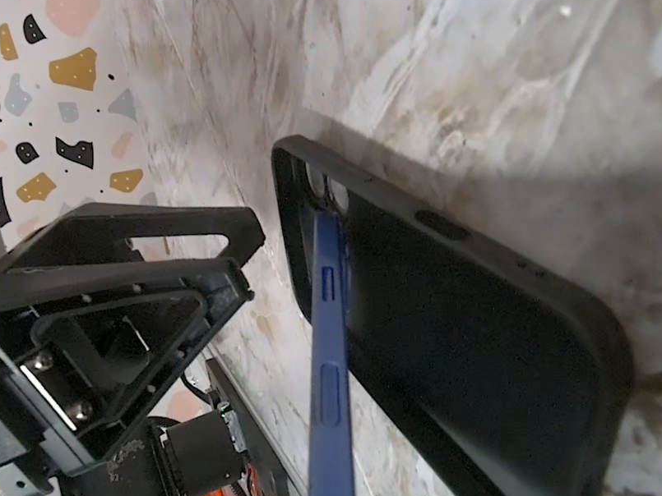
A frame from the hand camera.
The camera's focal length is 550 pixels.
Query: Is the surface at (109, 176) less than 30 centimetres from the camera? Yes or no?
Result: no
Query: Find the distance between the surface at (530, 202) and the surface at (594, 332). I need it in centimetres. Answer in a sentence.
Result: The direct distance between the surface at (530, 202) and the surface at (594, 332) works out to 2.9 centimetres.
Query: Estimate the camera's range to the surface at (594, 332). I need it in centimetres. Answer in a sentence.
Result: Along the camera's viewing axis, the surface at (594, 332) is 10.0 centimetres out.
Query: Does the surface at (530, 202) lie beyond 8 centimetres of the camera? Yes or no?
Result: yes
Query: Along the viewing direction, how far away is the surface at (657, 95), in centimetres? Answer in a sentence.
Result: The surface at (657, 95) lies at roughly 8.8 centimetres from the camera.
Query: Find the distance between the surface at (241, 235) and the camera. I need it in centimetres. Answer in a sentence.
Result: Measured from the camera, the surface at (241, 235) is 22.5 centimetres away.
